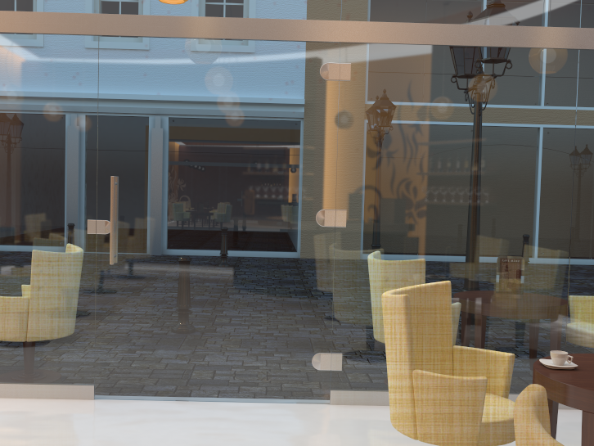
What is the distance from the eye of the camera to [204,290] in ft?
16.4

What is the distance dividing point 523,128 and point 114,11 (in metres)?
2.89

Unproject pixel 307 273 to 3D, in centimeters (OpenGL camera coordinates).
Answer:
(7, -35, -502)

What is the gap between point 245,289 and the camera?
16.4ft

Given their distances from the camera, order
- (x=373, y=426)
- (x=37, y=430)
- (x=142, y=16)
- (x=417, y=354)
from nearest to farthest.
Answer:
(x=417, y=354) < (x=37, y=430) < (x=373, y=426) < (x=142, y=16)

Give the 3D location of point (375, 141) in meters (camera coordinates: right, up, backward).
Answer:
(0.54, 0.56, -5.00)

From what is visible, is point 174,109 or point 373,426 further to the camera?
point 174,109

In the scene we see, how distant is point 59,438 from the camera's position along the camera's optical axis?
420 centimetres

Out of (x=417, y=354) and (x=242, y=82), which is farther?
(x=242, y=82)

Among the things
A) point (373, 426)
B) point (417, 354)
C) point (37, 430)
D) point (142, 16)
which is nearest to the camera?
point (417, 354)

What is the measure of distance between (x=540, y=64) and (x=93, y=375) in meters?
3.75

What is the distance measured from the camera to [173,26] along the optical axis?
4907mm

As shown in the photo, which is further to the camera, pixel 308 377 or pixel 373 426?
pixel 308 377

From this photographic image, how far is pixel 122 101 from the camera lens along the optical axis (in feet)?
16.1

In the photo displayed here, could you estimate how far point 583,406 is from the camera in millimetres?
3046

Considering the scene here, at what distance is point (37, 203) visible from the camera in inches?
194

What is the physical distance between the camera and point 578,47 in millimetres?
5018

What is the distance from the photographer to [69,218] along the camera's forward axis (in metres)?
4.94

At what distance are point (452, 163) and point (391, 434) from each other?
187cm

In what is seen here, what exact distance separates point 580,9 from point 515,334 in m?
2.27

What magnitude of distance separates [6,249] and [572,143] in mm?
3956

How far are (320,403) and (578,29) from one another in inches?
123

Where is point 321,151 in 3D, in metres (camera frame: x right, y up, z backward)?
(0.16, 0.49, -4.99)
